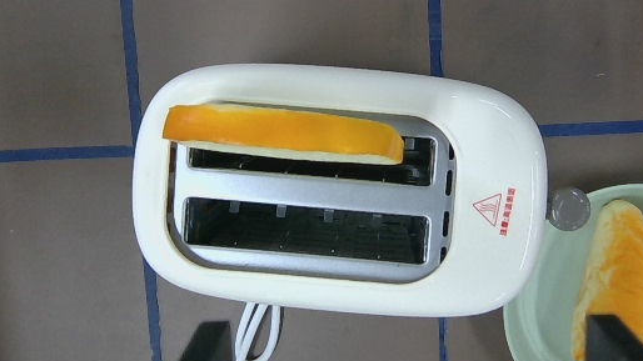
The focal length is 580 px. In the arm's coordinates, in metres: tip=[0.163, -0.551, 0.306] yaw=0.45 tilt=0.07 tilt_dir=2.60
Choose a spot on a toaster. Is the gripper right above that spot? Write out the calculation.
Toaster: at (432, 232)
Where the gripper would land: (396, 214)
Offset right in the picture ≈ 0.019 m
Offset up in the picture ≈ -0.011 m
Picture right, in the arm's axes = (cos(yaw), sin(yaw)) = (cos(0.45), sin(0.45)) = (0.900, 0.435)
Picture up, in the arm's axes = (-sin(yaw), cos(yaw)) = (-0.435, 0.900)
Move = offset right × picture right + offset up × picture up = 0.019 × (0.900, 0.435) + (-0.011) × (-0.435, 0.900) = (0.022, -0.002) m
Goal = tip + move = (0.163, -0.551) + (0.022, -0.002) = (0.185, -0.553) m
Length of the move = √(0.022² + (-0.002)²) = 0.022 m
Lined up (within 0.02 m)? 0.022 ≥ 0.02, so no
